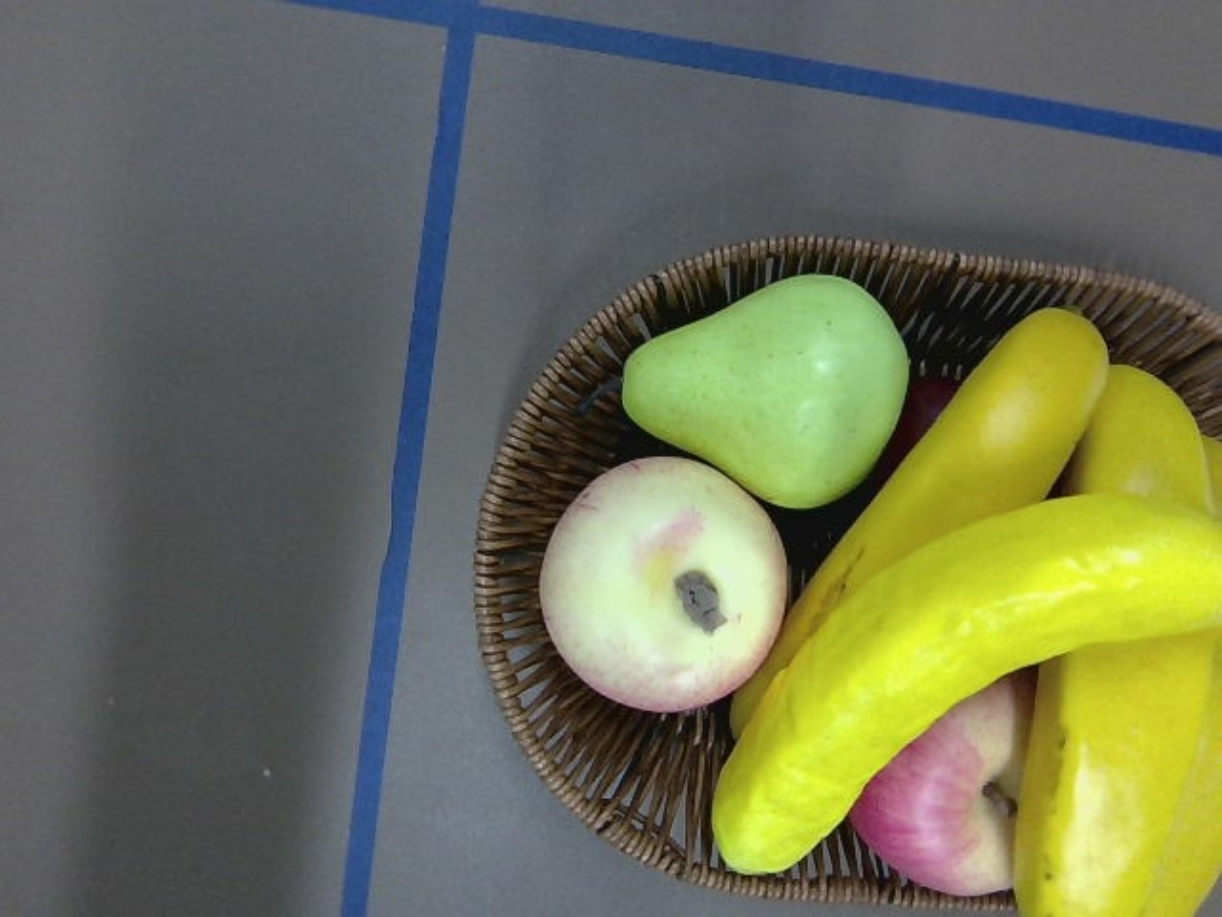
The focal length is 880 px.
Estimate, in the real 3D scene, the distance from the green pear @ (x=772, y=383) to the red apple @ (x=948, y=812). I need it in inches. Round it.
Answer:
6 in
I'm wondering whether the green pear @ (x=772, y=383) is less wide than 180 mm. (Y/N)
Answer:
Y
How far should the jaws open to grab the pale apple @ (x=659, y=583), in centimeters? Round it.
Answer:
8 cm
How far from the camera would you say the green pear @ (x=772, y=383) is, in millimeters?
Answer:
270 mm
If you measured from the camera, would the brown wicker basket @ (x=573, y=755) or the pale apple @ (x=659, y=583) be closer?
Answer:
the pale apple
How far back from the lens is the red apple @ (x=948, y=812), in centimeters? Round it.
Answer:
27 cm
